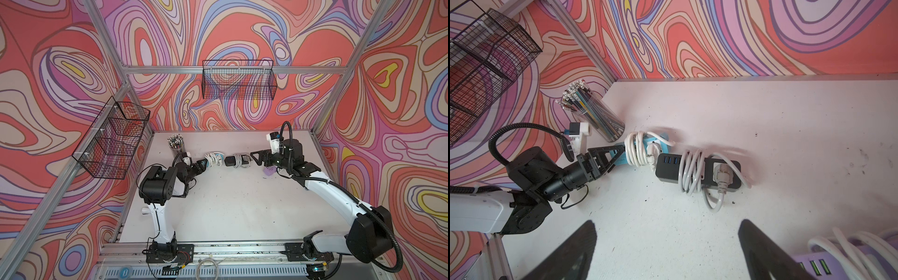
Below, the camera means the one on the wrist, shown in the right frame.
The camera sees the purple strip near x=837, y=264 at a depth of 0.166 meters.
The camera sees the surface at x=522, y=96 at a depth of 0.560 meters.
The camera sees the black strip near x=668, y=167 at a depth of 0.312 meters.
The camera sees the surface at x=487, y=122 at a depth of 0.505 meters.
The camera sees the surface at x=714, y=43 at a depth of 0.436 meters.
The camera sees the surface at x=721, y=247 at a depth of 0.266 meters.
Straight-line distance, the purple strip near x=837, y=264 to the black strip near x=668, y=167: 0.241 meters.
